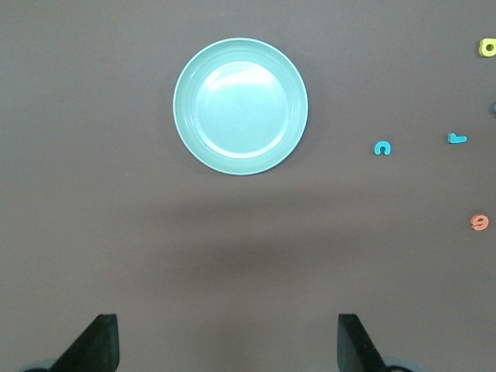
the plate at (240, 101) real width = 0.196 metres
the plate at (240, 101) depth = 0.559 metres
